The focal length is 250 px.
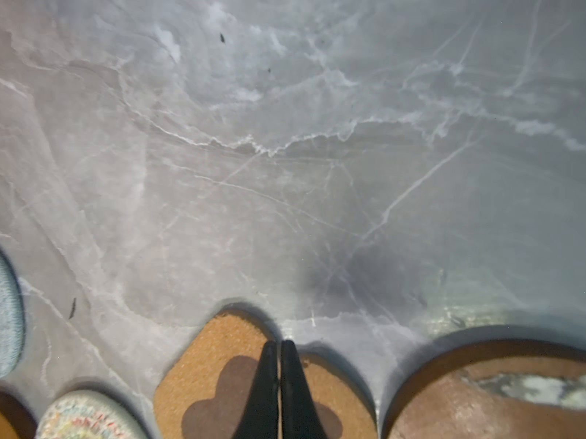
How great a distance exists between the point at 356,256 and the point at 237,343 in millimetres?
72

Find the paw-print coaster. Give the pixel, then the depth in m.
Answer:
(207, 365), 0.129 m

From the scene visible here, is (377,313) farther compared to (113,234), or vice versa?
(113,234)

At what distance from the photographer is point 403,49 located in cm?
10.1

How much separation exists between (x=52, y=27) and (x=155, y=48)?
0.294 feet

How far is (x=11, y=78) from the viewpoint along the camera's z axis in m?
0.167

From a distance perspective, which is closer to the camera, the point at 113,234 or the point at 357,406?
the point at 357,406

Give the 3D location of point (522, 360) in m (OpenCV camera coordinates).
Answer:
(0.079, 0.045, 0.089)

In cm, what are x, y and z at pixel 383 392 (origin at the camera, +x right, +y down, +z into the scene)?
(3.9, 7.1, 11.2)

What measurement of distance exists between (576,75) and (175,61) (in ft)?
0.561

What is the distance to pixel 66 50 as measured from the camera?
151 millimetres

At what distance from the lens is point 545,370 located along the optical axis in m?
0.087

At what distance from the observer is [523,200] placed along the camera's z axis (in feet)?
0.310

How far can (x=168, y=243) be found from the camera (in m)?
0.138

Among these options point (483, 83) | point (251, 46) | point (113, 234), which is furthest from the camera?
point (113, 234)

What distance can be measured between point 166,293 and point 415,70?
162mm

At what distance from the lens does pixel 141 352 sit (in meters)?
0.149

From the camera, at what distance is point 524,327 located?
0.319 feet
